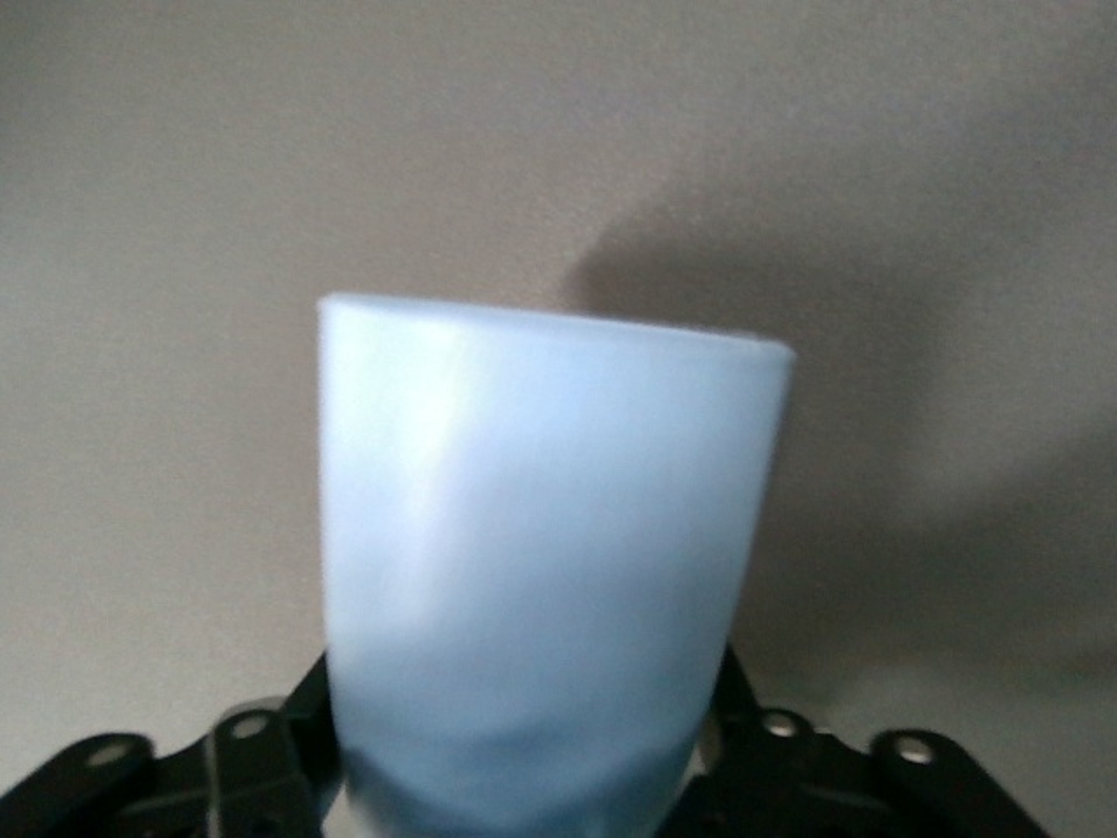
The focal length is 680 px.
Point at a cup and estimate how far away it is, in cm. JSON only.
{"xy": [545, 480], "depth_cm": 8.8}
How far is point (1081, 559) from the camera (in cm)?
13.0
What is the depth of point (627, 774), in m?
0.108
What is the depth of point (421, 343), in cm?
8.5
